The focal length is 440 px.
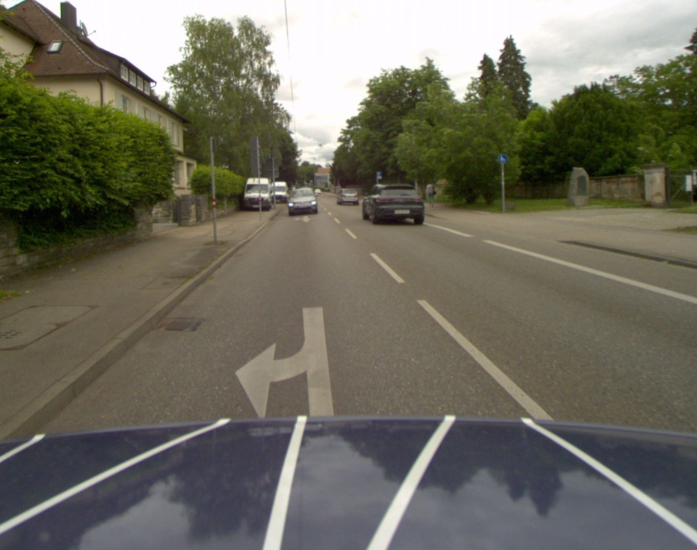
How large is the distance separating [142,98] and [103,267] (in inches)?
787

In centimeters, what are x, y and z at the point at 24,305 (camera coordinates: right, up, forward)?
(-460, -45, 590)

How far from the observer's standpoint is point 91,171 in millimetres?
7981

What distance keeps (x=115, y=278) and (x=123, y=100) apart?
18.9 metres

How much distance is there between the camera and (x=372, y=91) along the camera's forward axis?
55.7 meters

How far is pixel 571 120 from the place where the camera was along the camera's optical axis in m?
26.6

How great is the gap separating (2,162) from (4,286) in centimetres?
226

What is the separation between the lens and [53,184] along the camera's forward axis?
735 cm

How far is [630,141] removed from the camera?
25252 mm

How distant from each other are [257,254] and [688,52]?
175ft

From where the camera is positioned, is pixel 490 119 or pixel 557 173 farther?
pixel 557 173

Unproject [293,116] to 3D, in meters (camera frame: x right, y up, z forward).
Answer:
(-5.08, 14.12, 36.97)

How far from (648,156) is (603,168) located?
2235 mm

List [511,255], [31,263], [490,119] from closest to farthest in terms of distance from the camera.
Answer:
1. [31,263]
2. [511,255]
3. [490,119]

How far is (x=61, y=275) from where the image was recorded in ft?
26.2

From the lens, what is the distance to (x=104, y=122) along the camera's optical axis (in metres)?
9.01

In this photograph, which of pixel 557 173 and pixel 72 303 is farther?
pixel 557 173

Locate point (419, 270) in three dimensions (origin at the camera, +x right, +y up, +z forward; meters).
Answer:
(1.15, 0.12, 7.79)

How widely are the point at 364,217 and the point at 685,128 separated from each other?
40.6 metres

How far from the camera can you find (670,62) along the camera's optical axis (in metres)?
44.0

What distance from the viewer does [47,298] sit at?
6377 mm

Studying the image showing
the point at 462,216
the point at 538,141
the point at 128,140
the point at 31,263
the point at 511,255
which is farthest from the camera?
the point at 538,141
